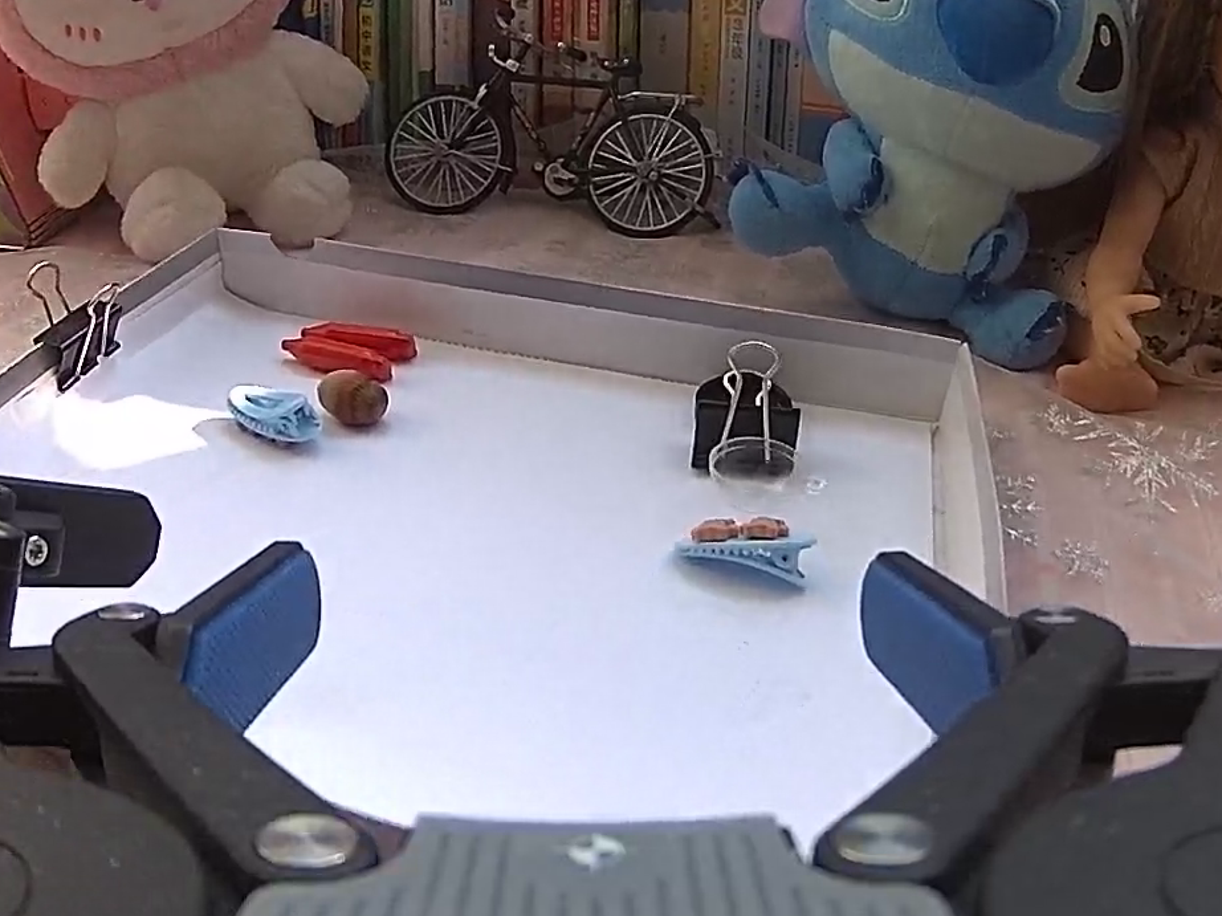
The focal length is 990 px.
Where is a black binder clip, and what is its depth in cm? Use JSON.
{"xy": [744, 415], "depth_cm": 31.1}
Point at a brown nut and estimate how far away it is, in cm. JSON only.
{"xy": [355, 395], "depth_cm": 31.8}
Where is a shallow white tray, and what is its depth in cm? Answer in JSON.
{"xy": [958, 483], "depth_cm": 28.2}
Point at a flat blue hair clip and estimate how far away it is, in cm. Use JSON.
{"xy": [746, 548], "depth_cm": 26.4}
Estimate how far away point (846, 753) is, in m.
0.212
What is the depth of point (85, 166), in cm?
44.3
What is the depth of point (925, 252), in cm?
39.0
